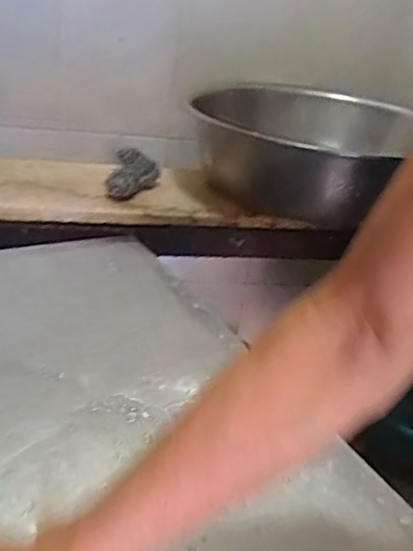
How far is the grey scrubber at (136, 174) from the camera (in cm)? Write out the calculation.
Opposite edges: (108, 175), (160, 175)
Real size ≈ 7.3 cm
Size in the image = 160 - 108 = 52 px
Focal length ≈ 550 px
Depth = focal length × real size / size in the image = 550 × 7.3 / 52 = 77.2 cm
